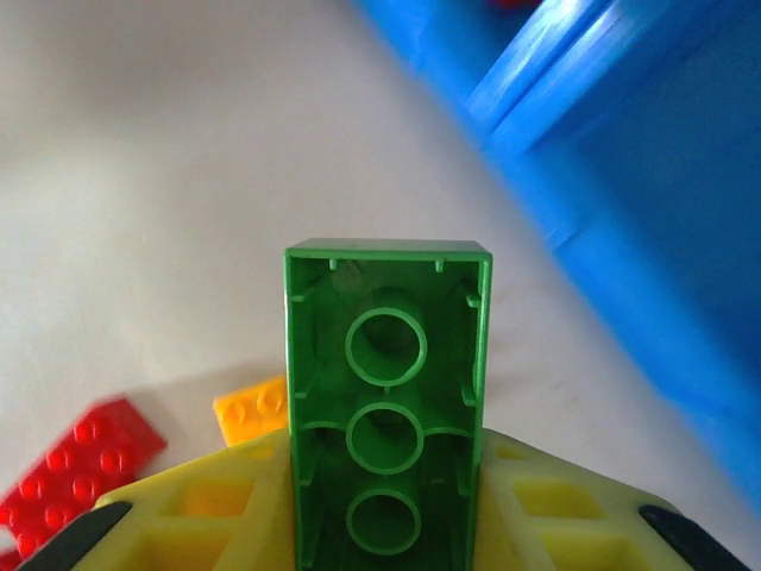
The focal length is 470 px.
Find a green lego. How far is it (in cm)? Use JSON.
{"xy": [387, 326], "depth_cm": 8.8}
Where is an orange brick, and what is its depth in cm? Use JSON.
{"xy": [250, 413], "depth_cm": 18.4}
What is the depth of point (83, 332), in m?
0.211
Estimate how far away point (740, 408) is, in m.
0.137
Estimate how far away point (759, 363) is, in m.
0.186
